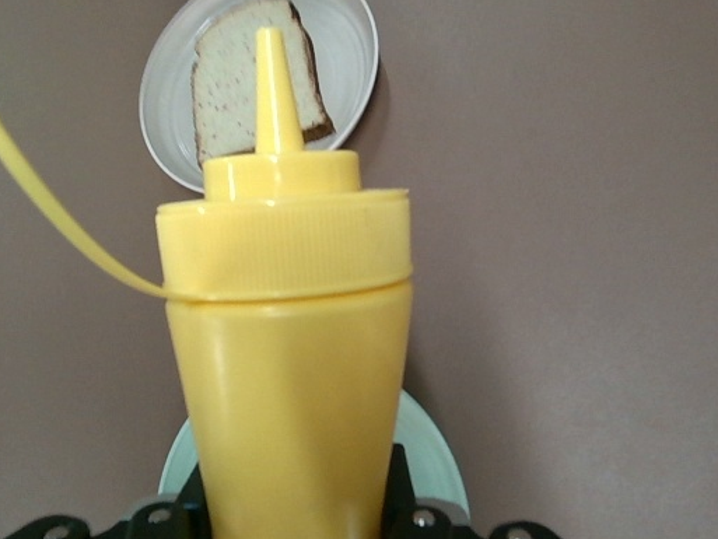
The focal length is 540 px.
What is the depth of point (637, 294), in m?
0.315
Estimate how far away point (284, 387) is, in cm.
9.1
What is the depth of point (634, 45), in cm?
35.0
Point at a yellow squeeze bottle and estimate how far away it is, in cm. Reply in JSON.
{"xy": [287, 263], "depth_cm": 8.7}
